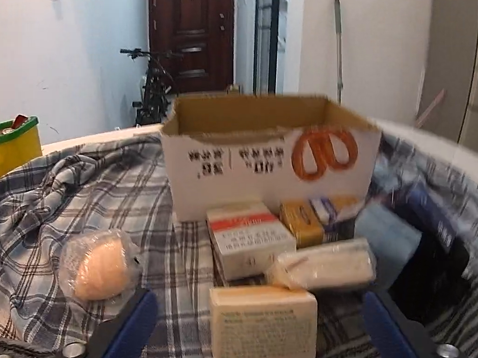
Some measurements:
Q: Two boxes are each made to snugly fit one item, the open cardboard box at (270,168) or the red-and-white box at (249,238). Which box is made for the red-and-white box at (249,238), the smaller box or the bigger box?
A: the smaller box
Q: Turn this picture through a half turn: is the wrapped round bun then on the left or right of it?
A: right
Q: Which image half, right or left, should the arm drop a lid in so it is on the other side from the part of the plaid cloth at (42,219)?
A: right
